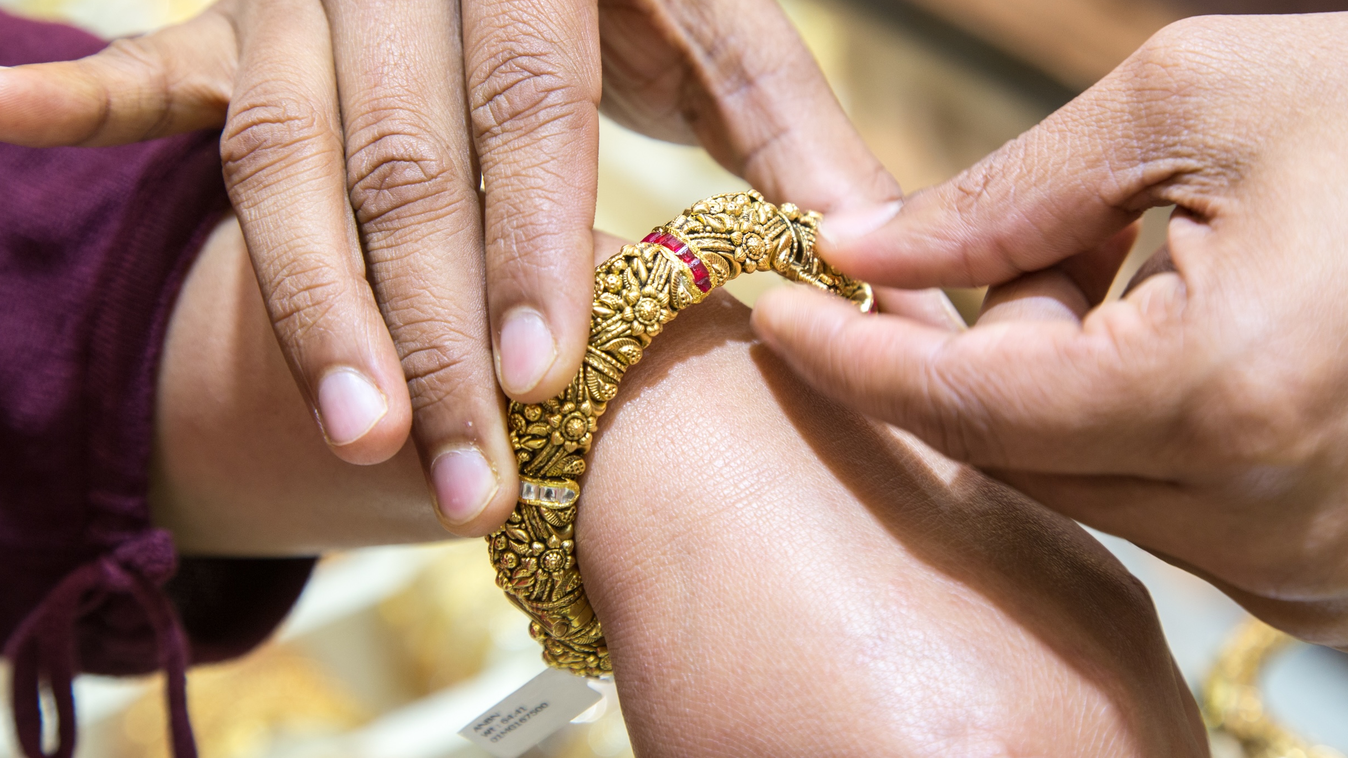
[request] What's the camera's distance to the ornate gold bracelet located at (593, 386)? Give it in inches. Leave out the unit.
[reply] 8.5
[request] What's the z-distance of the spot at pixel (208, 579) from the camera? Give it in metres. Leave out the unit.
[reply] 0.262
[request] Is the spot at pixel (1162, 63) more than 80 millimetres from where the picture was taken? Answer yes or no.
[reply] yes
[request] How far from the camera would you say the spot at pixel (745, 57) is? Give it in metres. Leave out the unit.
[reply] 0.259
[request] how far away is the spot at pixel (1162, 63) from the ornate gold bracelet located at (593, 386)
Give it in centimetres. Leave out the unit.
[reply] 7.7
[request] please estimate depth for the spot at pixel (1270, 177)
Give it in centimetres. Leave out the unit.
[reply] 18.6
